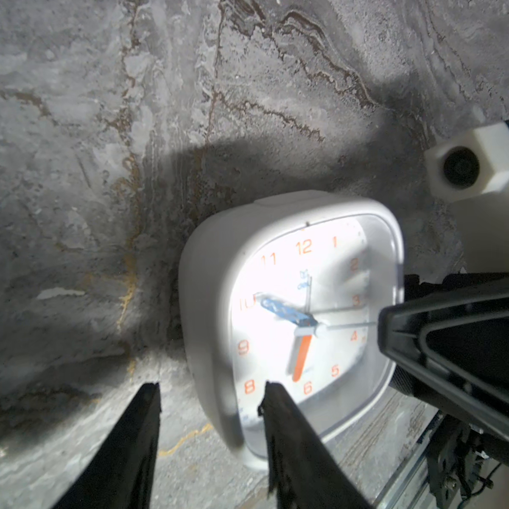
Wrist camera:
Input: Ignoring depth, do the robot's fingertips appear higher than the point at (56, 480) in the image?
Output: Yes.
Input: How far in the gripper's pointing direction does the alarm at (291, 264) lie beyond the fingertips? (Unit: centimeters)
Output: Approx. 5.5 centimeters.
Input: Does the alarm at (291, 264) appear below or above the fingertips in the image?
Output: Above.
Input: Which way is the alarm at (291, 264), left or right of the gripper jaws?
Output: Right.
